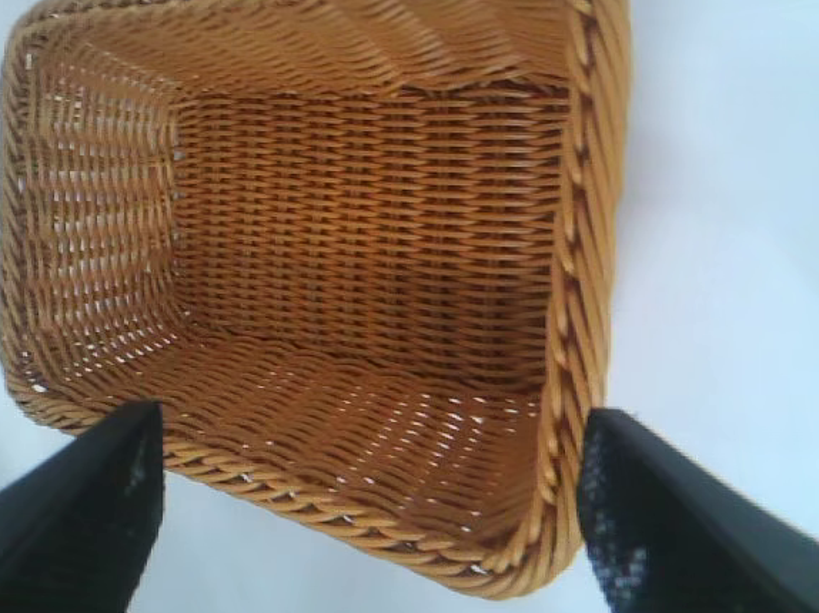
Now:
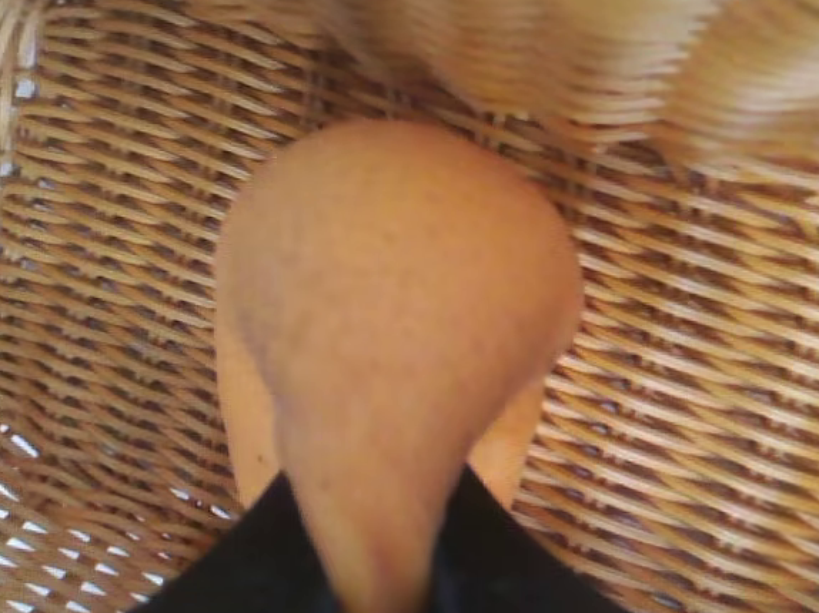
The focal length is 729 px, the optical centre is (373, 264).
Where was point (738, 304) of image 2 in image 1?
[475, 145]
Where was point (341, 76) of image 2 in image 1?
[295, 101]
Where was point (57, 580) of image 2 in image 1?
[220, 374]
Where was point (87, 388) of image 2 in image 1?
[224, 288]
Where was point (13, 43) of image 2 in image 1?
[167, 135]
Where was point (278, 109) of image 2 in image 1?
[274, 126]
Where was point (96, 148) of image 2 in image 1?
[207, 172]
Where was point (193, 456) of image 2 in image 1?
[275, 307]
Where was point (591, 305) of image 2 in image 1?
[417, 169]
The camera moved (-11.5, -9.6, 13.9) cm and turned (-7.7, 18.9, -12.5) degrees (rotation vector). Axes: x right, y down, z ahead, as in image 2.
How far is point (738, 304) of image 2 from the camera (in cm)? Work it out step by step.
Match in image 1: (475, 145)
Lens distortion: small
With the camera's turn undone = (475, 145) rotated by (7.7, -18.9, 12.5) degrees = (269, 40)
Shift in x = 269 - 738 = -469 px
Pixels from centre = 269 - 373 = -104 px
Depth = (focal length * move right - pixels from centre * move ahead) / shift = (729 * (-11.5) - (-104) * 13.9) / (-469) = (-8383.5 - (-1445.6)) / (-469) = -6937.9 / (-469) = 14.8 cm
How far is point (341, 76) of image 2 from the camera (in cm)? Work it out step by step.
Match in image 1: (295, 101)
Lens distortion: small
With the camera's turn undone = (295, 101) rotated by (7.7, -18.9, 12.5) degrees = (81, -69)
Shift in x = 81 - 341 = -260 px
Pixels from centre = 81 - 373 = -292 px
Depth = (focal length * move right - pixels from centre * move ahead) / shift = (729 * (-11.5) - (-292) * 13.9) / (-260) = (-8383.5 - (-4058.8)) / (-260) = -4324.7 / (-260) = 16.6 cm
